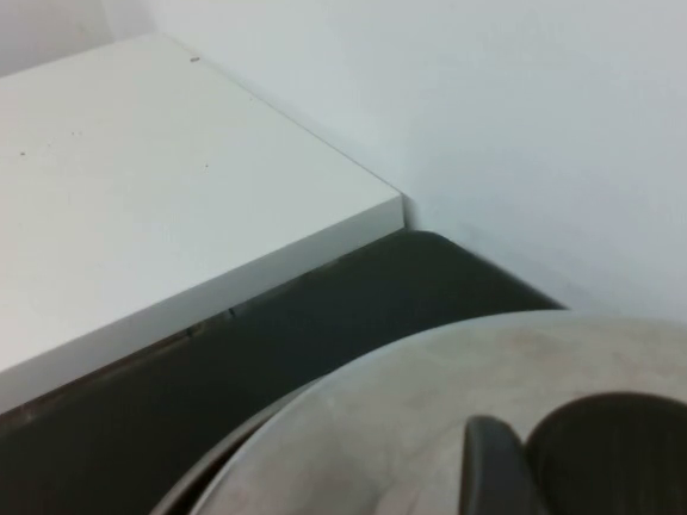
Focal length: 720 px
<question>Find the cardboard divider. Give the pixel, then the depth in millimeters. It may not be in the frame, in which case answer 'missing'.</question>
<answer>missing</answer>
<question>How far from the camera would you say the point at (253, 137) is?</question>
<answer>739 millimetres</answer>
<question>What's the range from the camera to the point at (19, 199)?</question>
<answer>683 millimetres</answer>
